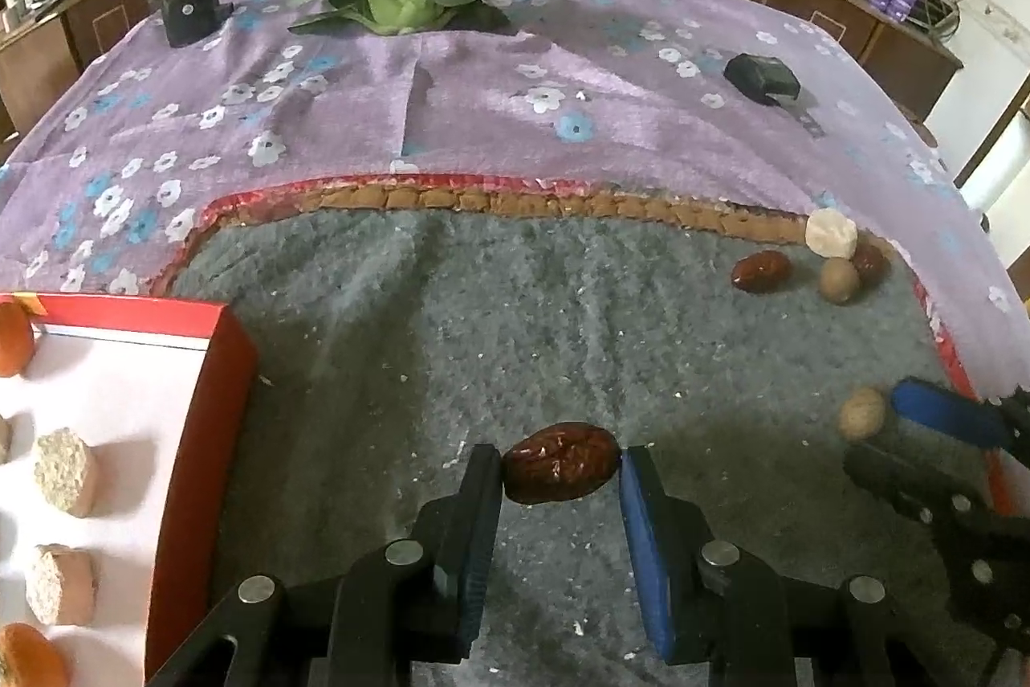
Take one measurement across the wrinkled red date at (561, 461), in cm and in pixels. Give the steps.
Physical span ≈ 2.0 cm
Opposite edges: (557, 423), (566, 501)
Span in pixels = sqrt((566 - 557)^2 + (501 - 423)^2) = 79 px
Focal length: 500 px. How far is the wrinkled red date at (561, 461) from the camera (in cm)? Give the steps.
Depth = focal length * physical span / span in pixels = 500 * 2.0 / 79 = 12.7 cm
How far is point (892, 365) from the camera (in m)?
0.205
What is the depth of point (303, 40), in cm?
29.5
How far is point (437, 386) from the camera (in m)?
0.166
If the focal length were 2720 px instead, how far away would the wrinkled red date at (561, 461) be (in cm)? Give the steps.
Depth = focal length * physical span / span in pixels = 2720 * 2.0 / 79 = 68.9 cm
